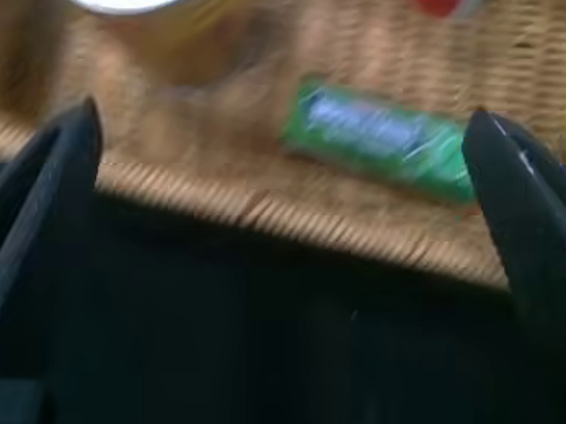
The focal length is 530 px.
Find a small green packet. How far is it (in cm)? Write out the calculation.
Position in the image: (379, 136)
Edges: (375, 177), (397, 104)
Size in pixels = √((397 - 375)² + (177 - 104)²) = 76 px
Actual size ≈ 3.1 cm
Distance from the camera = focal length · actual size / size in pixels = 530 · 3.1 / 76 = 21.6 cm
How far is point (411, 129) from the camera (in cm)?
21.4
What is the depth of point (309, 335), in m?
0.230
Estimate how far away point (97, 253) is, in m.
0.234
